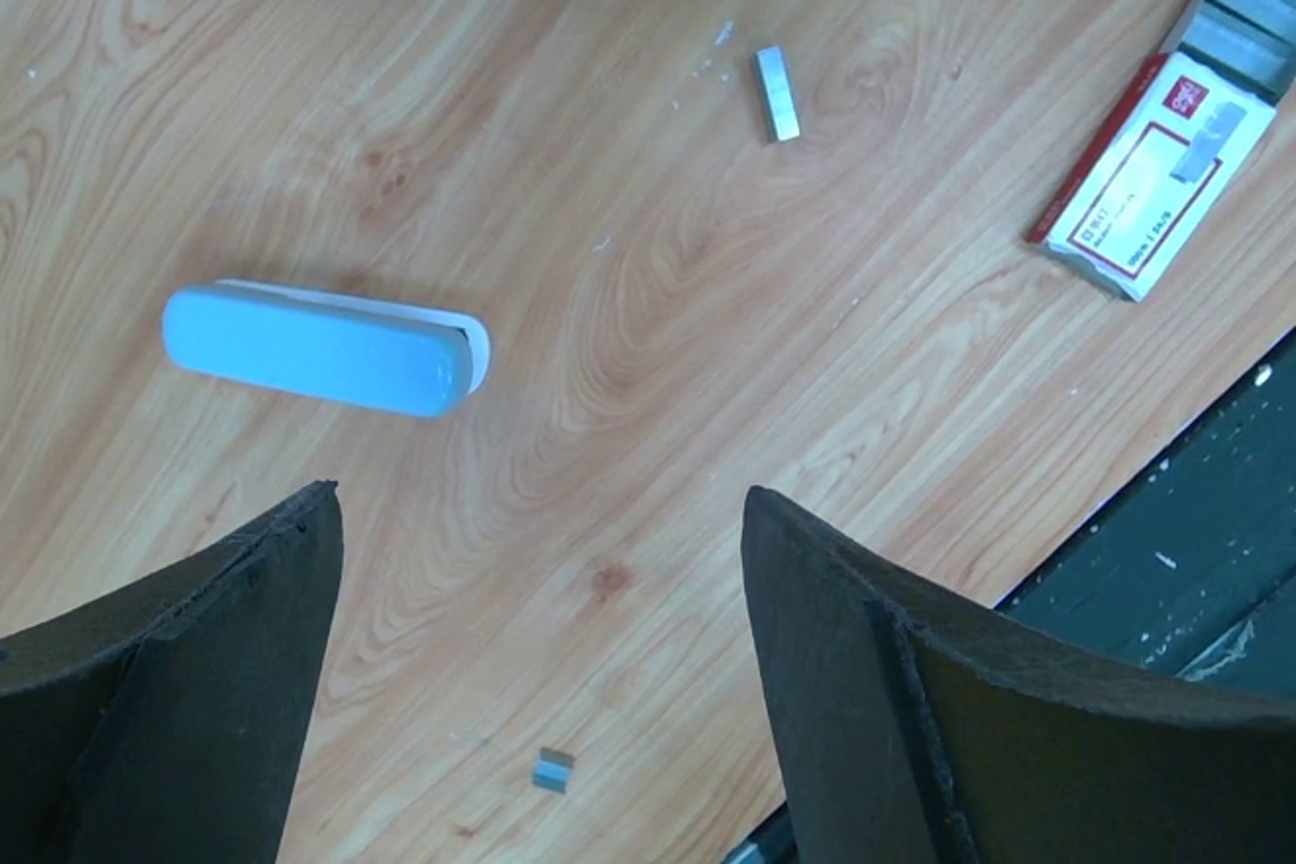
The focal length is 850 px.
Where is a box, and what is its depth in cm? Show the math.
Location: (1194, 112)
Edges: (1156, 53), (1264, 128)
Span in pixels = √((1264 − 1156)² + (128 − 53)²) = 131 px
Physical span ≈ 4.0 cm
Distance = focal length × physical span ÷ span in pixels = 850 × 4.0 ÷ 131 = 26.0 cm
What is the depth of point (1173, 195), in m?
0.266
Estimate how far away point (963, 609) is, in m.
0.093
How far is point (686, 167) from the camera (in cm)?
28.9
